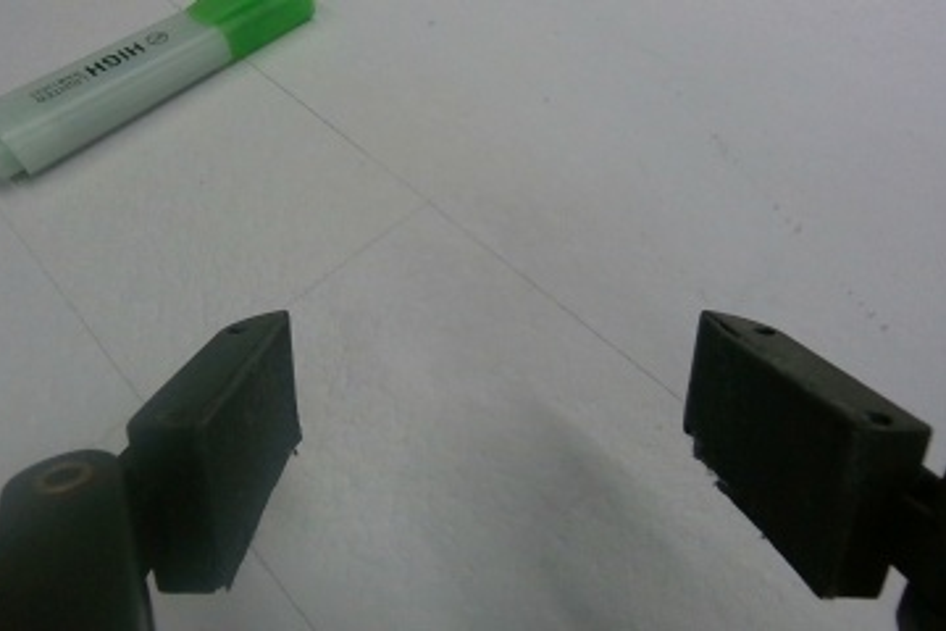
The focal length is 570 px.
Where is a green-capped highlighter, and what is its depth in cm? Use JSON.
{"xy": [32, 124], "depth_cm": 16.4}
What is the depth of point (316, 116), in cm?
18.8
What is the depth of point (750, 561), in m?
0.121
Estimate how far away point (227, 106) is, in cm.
18.9
